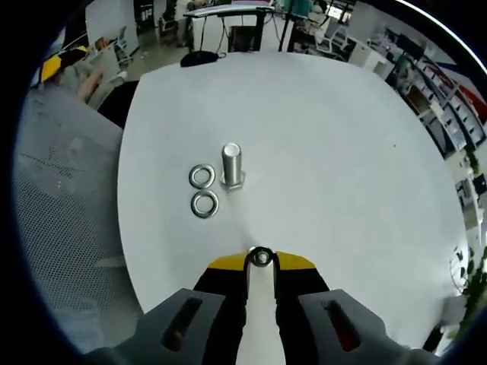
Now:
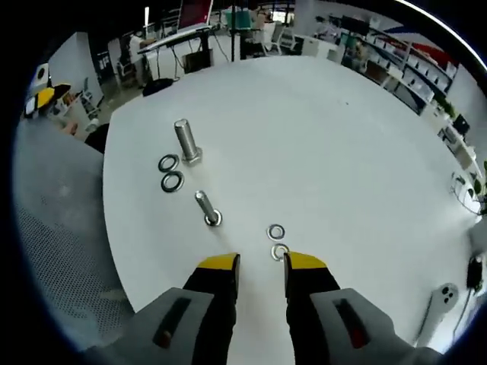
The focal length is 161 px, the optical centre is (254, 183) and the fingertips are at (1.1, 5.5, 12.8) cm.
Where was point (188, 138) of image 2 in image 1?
[236, 167]
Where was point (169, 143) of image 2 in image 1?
[204, 146]
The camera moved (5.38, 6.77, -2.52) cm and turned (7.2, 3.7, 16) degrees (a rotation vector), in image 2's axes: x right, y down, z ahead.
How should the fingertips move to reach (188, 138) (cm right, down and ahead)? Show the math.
In image 1: (236, 167)
Lens distortion: too large to triangulate
Depth ≈ 18.5 cm
Right of the camera ≈ -8.3 cm
Down from the camera ≈ -5.7 cm
From the fingertips = (right, down, depth) - fingertips = (-8.3, -5.7, 18.5) - (1.1, 5.5, 12.8) = (-9.4, -11.2, 5.7) cm
Would closing now pinch that exact spot? no
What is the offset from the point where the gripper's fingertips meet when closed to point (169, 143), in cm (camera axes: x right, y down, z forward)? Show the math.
In image 1: (204, 146)
Lens distortion: too large to triangulate
Depth ≈ 24.5 cm
Right of the camera ≈ -14.8 cm
Down from the camera ≈ -6.9 cm
From the fingertips = (right, down, depth) - fingertips = (-14.8, -6.9, 24.5) - (1.1, 5.5, 12.8) = (-15.9, -12.4, 11.7) cm
Would closing now pinch that exact spot? no
